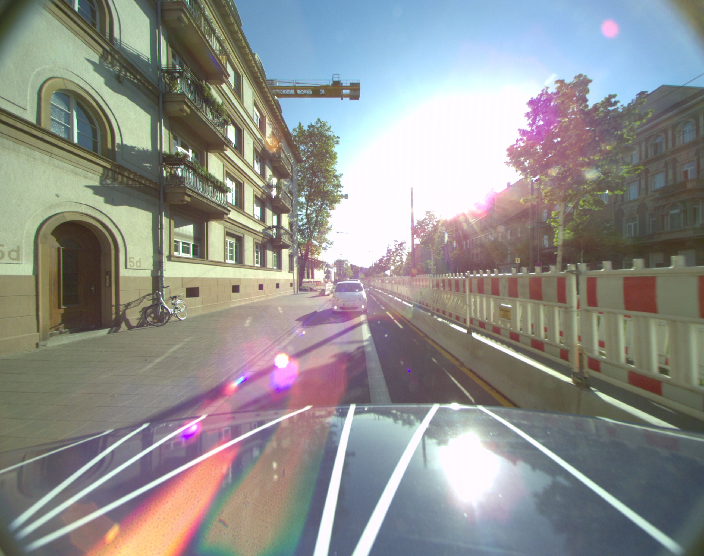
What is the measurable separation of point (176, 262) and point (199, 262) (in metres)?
1.25

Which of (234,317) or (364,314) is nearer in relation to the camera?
(234,317)

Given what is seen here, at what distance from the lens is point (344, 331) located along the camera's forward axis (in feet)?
27.0

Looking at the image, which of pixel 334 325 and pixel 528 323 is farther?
pixel 334 325

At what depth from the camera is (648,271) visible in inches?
974

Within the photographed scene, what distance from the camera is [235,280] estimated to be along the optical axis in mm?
13590

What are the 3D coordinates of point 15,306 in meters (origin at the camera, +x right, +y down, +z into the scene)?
(-6.71, 0.51, 4.91)

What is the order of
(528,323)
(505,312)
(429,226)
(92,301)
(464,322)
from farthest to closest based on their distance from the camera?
(429,226), (92,301), (464,322), (505,312), (528,323)

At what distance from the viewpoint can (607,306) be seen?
190 cm

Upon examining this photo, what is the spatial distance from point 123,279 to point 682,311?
10.4 meters

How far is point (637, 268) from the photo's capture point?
27.5 meters

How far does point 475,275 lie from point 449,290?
62.7m

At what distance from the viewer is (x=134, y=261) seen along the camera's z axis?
7.53 meters

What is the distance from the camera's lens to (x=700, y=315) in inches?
53.6

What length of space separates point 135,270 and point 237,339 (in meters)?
4.01

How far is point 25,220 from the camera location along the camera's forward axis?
5.04 metres

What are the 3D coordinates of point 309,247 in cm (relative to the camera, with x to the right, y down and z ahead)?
(-590, -452, 3341)

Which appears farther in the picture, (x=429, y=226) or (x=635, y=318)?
(x=429, y=226)

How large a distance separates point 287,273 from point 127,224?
1620cm

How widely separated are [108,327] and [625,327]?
32.9ft

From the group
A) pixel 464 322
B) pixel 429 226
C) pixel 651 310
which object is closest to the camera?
pixel 651 310

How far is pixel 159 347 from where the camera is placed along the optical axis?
5.96 metres

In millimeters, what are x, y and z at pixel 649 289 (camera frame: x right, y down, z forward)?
(22694, 648, 18938)
